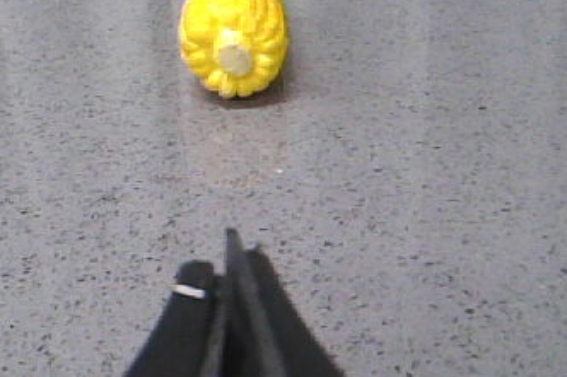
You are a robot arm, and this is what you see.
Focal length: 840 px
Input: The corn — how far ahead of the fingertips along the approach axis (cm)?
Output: around 26.1 centimeters
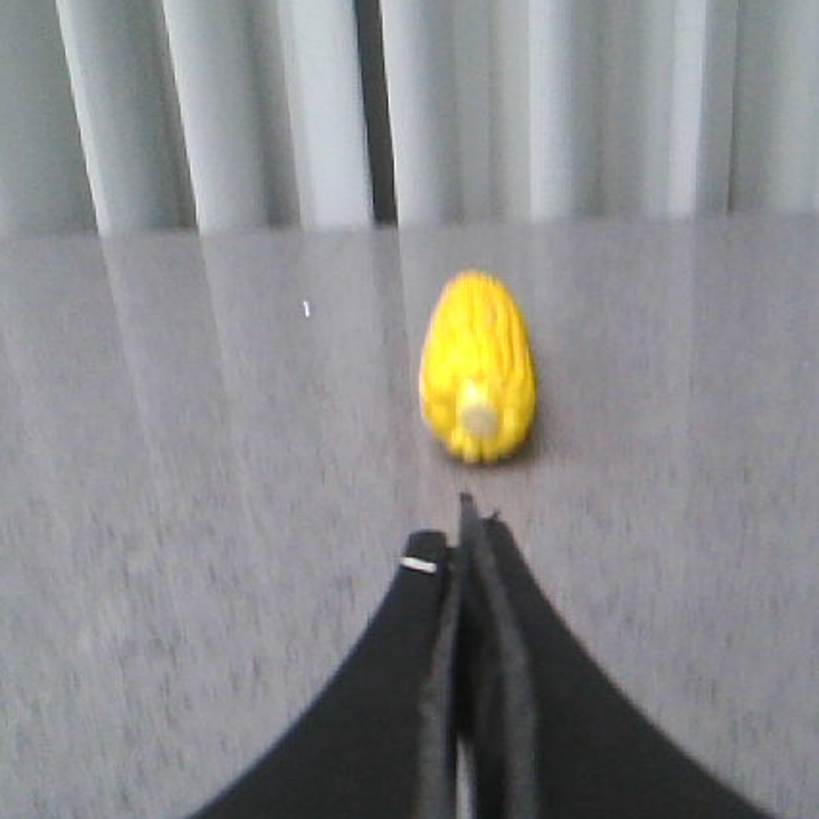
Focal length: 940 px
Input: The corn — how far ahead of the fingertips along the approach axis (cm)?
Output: around 25.7 centimeters
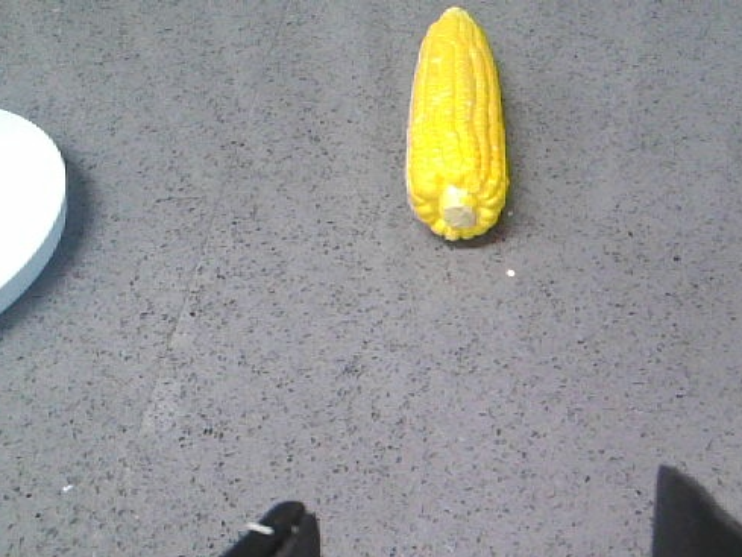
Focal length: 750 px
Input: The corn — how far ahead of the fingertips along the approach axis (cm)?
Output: around 27.1 centimeters
